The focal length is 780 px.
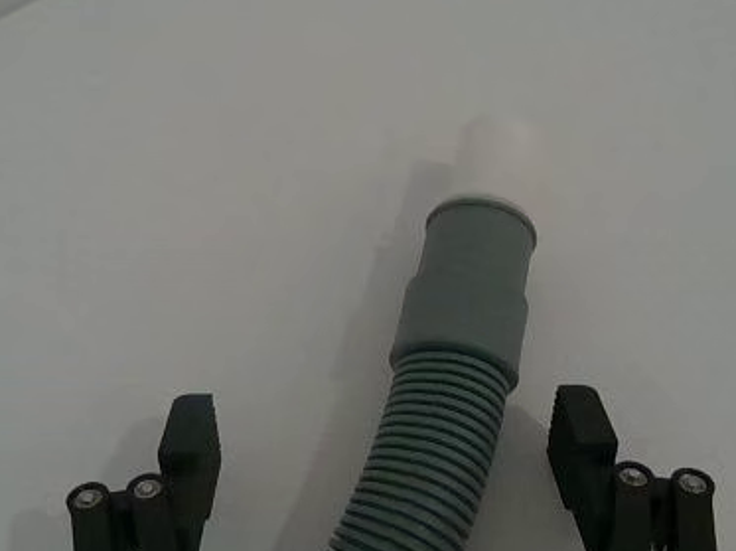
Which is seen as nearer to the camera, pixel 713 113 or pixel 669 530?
pixel 669 530

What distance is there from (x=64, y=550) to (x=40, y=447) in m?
0.03

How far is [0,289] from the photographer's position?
203mm

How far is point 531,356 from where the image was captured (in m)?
0.18

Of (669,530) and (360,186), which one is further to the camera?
(360,186)

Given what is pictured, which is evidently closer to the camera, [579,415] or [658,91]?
[579,415]

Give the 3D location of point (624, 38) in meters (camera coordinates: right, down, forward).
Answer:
(0.079, -0.072, 0.243)

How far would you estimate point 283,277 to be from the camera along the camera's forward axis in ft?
0.66

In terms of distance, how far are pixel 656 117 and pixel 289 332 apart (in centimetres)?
12.0

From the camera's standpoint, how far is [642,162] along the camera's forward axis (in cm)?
21.2

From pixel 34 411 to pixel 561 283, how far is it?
131 mm

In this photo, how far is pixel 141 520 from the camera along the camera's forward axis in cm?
13.8

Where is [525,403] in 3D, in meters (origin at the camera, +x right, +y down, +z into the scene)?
(0.036, 0.029, 0.176)

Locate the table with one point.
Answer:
(28, 243)

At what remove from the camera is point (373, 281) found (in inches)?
7.83

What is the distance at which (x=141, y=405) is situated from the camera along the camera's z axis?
0.18 m

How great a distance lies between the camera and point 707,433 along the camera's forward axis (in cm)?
16.8
